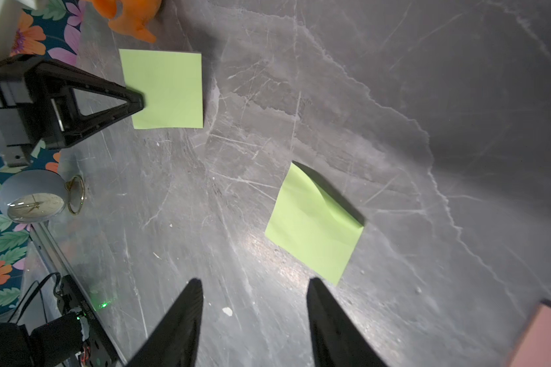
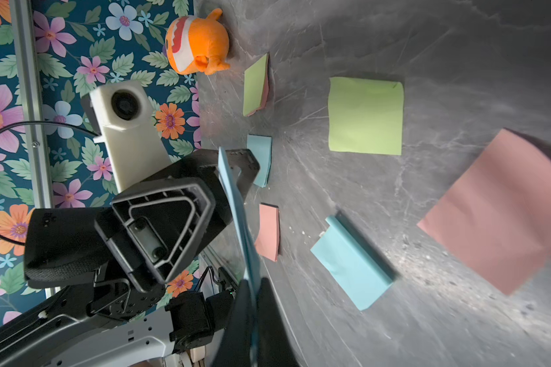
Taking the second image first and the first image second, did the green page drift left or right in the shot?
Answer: left
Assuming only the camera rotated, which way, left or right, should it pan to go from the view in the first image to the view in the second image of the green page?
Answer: left
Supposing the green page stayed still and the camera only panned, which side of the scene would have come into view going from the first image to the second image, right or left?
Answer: left
